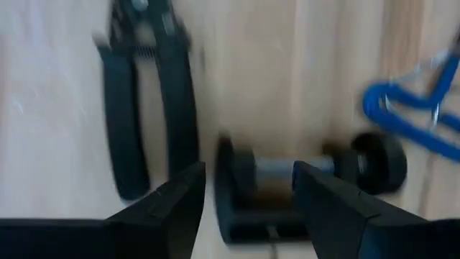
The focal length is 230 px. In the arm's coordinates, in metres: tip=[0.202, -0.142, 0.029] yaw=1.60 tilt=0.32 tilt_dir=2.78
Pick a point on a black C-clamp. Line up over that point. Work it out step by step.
Black C-clamp: at (245, 171)
Spot straight below the gripper: (246, 165)
Error right in the picture ≈ -0.001 m
Error up in the picture ≈ -0.003 m
Picture right, in the arm's axes = (cos(yaw), sin(yaw)) = (cos(1.60), sin(1.60)) = (-0.029, 1.000)
Picture up, in the arm's axes = (-sin(yaw), cos(yaw)) = (-1.000, -0.029)
Move = error right * picture right + error up * picture up = -0.001 * (-0.029, 1.000) + (-0.003) * (-1.000, -0.029) = (0.003, -0.001) m
Goal = tip + move = (0.202, -0.142) + (0.003, -0.001) = (0.205, -0.143) m
Length of the move = sqrt(0.003^2 + (-0.001)^2) = 0.003 m
Lined up before the move (within 0.02 m)? 0.003 < 0.02, so yes
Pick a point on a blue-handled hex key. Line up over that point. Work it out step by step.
Blue-handled hex key: at (405, 127)
Spot straight below the gripper: (246, 165)
Error right in the picture ≈ 0.113 m
Error up in the picture ≈ 0.019 m
Picture right, in the arm's axes = (cos(yaw), sin(yaw)) = (cos(1.60), sin(1.60)) = (-0.029, 1.000)
Picture up, in the arm's axes = (-sin(yaw), cos(yaw)) = (-1.000, -0.029)
Move = error right * picture right + error up * picture up = 0.113 * (-0.029, 1.000) + 0.019 * (-1.000, -0.029) = (-0.022, 0.112) m
Goal = tip + move = (0.202, -0.142) + (-0.022, 0.112) = (0.180, -0.030) m
Length of the move = sqrt((-0.022)^2 + 0.112^2) = 0.114 m
Lined up before the move (within 0.02 m)? 0.114 >= 0.02, so no
